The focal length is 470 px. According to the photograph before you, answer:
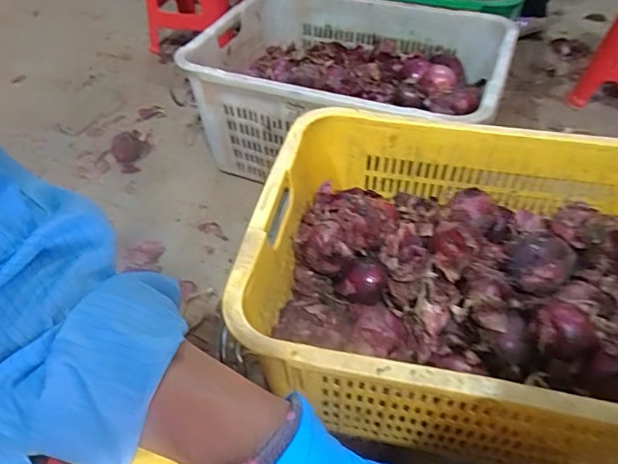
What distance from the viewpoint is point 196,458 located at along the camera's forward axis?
8.18 inches

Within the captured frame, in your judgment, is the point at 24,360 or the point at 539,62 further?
the point at 539,62

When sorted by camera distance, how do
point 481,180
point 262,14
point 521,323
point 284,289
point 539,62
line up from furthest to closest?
point 539,62, point 262,14, point 481,180, point 284,289, point 521,323

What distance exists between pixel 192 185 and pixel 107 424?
2.914ft

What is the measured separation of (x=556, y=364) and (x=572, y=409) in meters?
0.16

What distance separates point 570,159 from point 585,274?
0.550 ft

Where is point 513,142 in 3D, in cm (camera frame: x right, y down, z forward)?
(30.0, -13.1, 68.8)

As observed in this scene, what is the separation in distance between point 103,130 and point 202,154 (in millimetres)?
293

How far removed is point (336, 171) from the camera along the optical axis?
2.664ft

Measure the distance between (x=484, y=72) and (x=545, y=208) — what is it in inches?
14.39

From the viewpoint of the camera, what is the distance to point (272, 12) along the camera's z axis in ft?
3.57

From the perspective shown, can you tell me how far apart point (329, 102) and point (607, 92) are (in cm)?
88.7

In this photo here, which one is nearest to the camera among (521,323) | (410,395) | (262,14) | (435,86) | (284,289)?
(410,395)

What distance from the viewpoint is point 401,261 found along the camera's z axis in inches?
26.89

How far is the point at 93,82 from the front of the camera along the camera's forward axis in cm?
140.0

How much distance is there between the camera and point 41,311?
0.24m

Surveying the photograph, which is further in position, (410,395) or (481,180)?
(481,180)

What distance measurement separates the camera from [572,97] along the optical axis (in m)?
1.27

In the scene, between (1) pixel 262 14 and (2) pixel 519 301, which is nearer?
(2) pixel 519 301

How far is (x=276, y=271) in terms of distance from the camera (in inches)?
25.31

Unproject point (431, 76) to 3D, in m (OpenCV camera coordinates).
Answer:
(0.242, -0.306, 0.912)

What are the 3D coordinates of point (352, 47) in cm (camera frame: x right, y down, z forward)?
(10.5, -44.0, 110.1)

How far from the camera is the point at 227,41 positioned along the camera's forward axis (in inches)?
39.64
